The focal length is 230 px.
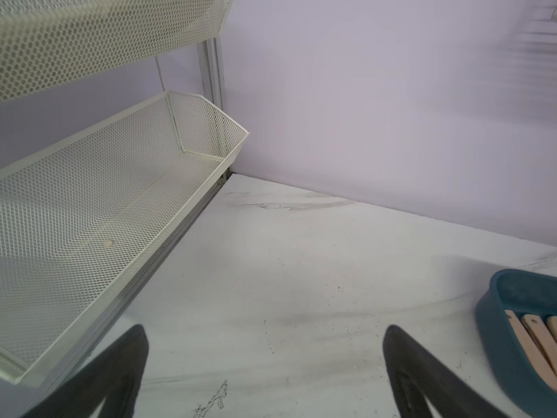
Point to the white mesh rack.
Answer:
(84, 217)

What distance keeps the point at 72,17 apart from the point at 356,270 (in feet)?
1.397

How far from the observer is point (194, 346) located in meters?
0.312

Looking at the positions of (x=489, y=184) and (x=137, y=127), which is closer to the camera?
(x=137, y=127)

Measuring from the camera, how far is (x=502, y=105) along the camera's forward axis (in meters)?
0.380

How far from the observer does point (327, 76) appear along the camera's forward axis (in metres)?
0.426

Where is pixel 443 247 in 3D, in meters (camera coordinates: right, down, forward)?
(0.305, 0.066, 0.450)

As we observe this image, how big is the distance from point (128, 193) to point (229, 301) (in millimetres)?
208

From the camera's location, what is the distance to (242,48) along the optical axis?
0.443 m

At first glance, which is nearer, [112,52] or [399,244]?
[112,52]

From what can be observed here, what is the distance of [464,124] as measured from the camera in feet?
1.340

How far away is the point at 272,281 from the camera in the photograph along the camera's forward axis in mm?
385

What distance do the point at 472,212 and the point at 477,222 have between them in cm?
2.6

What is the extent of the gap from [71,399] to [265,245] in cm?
38.2

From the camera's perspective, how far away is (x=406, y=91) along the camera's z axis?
15.94 inches

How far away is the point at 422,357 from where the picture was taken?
0.256ft

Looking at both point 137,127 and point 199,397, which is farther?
point 137,127

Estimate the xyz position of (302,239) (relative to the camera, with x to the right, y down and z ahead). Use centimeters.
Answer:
(4.5, 5.5, 45.2)
